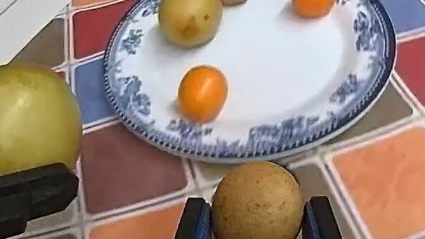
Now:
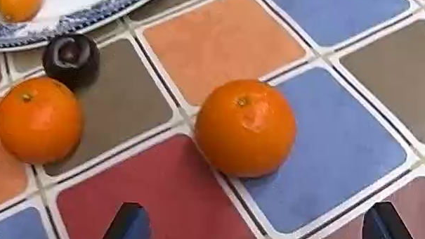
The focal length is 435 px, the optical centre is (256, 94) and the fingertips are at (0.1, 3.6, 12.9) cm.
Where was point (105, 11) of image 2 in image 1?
[298, 136]
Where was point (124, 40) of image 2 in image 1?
[314, 165]
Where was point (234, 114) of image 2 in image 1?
out of view
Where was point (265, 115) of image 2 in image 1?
out of view
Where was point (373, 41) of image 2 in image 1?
out of view
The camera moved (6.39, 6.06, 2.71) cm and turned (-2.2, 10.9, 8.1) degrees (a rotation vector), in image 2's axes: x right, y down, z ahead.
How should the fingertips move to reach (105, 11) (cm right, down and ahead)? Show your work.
Match in image 1: (298, 136)
Lens distortion: too large to triangulate
Depth ≈ 23.0 cm
Right of the camera ≈ -8.5 cm
Down from the camera ≈ -4.6 cm
From the fingertips = (right, down, depth) - fingertips = (-8.5, -4.6, 23.0) - (0.1, 3.6, 12.9) = (-8.6, -8.2, 10.1) cm
Would closing now pinch that exact spot? no
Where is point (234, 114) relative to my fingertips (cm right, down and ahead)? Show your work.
Match in image 1: out of view, so can't triangulate
Depth ≈ 16.1 cm
Right of the camera = (x - centre x) · depth / focal length = (234 - 256) · 16.1 / 435 = -0.8 cm
Down from the camera = (y - centre y) · depth / focal length = (114 - 94) · 16.1 / 435 = 0.7 cm
From the fingertips = (right, down, depth) - fingertips = (-0.8, 0.7, 16.1) - (0.1, 3.6, 12.9) = (-0.9, -2.9, 3.2) cm
Would closing now pinch that exact spot? no
